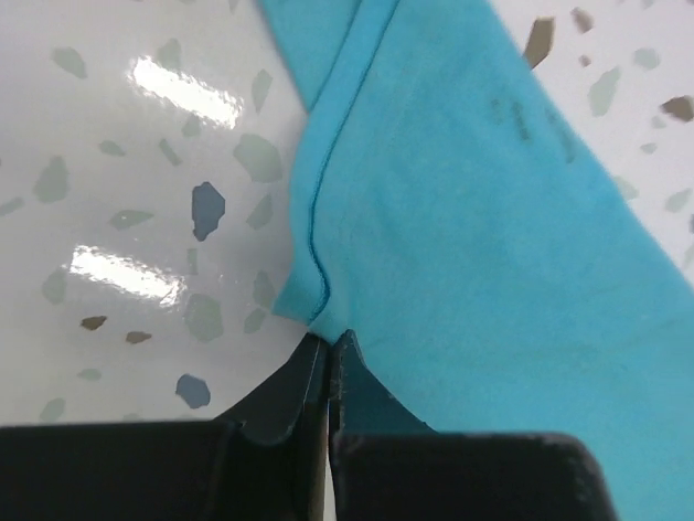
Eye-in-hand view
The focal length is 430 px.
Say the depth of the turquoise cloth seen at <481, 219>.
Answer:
approx. 178mm
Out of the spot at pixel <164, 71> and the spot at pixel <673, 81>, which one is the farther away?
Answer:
the spot at pixel <673, 81>
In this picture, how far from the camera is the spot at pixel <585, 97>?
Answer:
approx. 183mm
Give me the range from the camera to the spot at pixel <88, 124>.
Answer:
approx. 151mm
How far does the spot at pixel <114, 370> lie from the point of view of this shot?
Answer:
approx. 167mm
